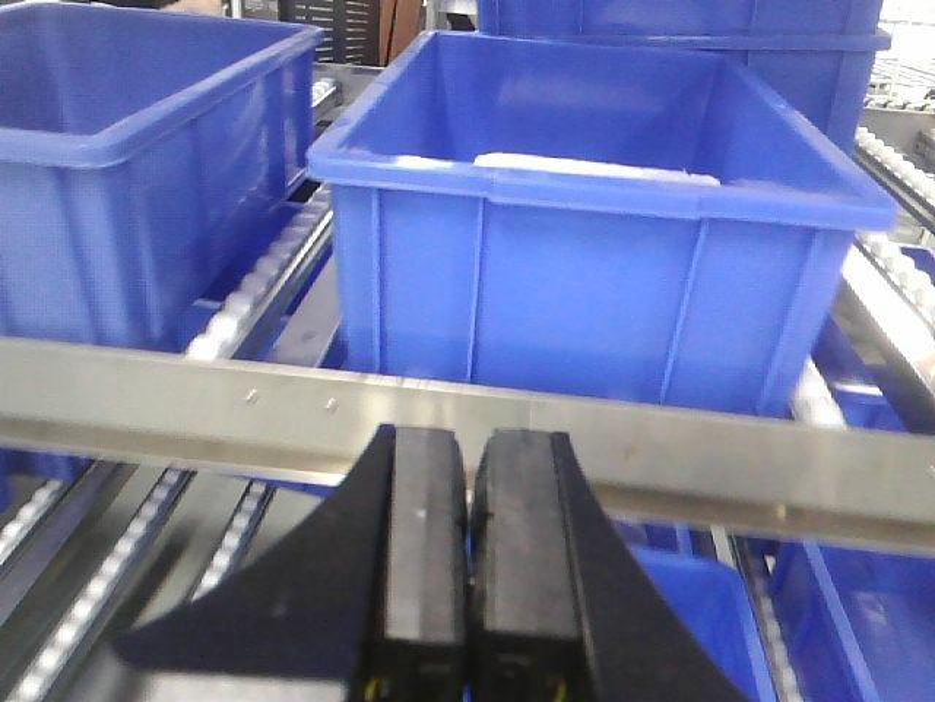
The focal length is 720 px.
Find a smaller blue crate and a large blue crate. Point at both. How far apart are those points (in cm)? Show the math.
Smaller blue crate: pixel (858, 607), depth ≈ 93.8 cm
Large blue crate: pixel (650, 288), depth ≈ 46.0 cm
Offset across the image ≈ 55.9 cm
Depth offset = 93.8 - 46.0 = 47.8 cm
Distance = √(offset across the image² + depth offset²) = √(55.9² + 47.8²) = 73.6 cm
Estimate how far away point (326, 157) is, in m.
0.432
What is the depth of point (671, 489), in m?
0.508
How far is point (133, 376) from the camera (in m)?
0.513
